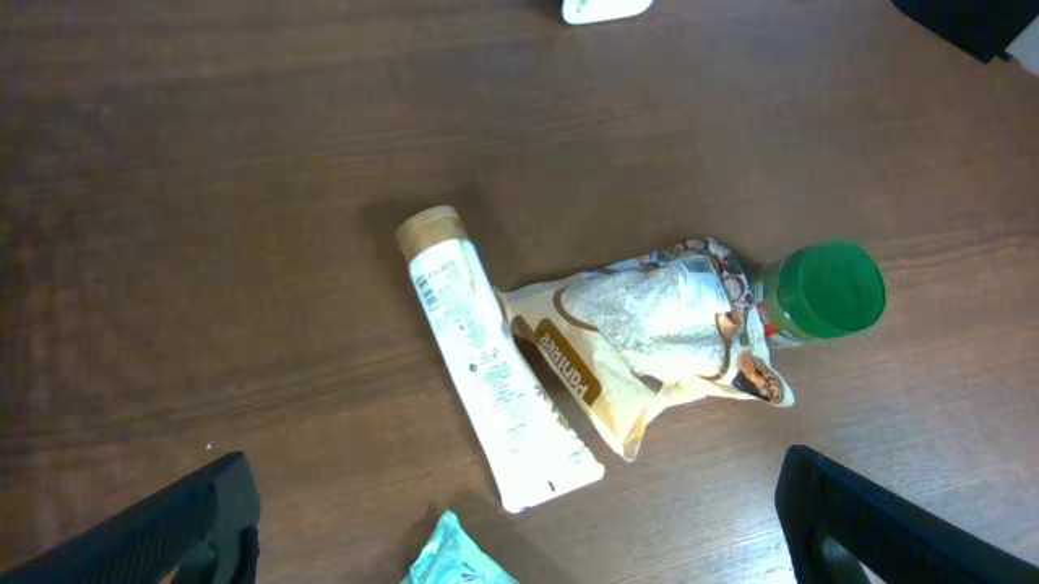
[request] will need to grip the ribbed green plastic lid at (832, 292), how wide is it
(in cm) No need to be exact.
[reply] Around 7 cm.
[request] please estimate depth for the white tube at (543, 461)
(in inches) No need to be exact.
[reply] Around 13 in.
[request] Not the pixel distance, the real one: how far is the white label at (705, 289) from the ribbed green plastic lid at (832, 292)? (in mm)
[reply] Around 83 mm.
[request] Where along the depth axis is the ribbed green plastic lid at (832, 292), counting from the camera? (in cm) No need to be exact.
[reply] Around 35 cm.
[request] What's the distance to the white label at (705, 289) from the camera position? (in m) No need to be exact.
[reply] Around 0.40 m.
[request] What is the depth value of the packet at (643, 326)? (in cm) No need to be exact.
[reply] Around 39 cm.
